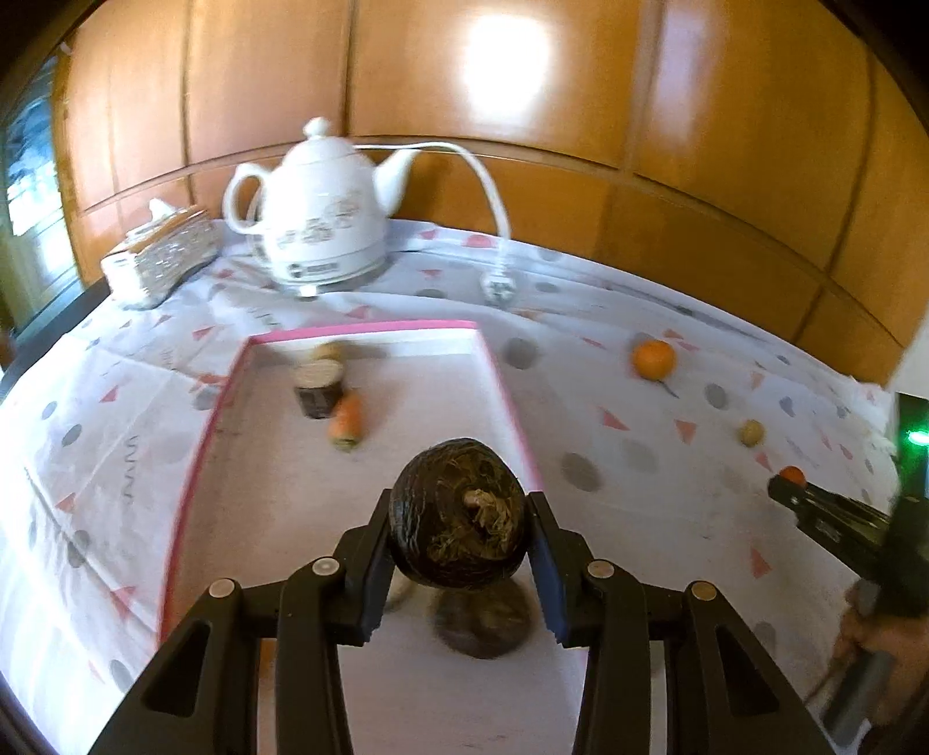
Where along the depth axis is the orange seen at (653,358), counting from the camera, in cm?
28.7 centimeters
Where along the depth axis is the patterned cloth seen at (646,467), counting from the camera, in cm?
22.6 centimeters
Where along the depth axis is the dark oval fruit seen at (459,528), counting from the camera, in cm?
9.0 centimeters
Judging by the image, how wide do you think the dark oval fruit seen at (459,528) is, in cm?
3.9 centimeters
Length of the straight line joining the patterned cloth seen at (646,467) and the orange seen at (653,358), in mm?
114 millimeters
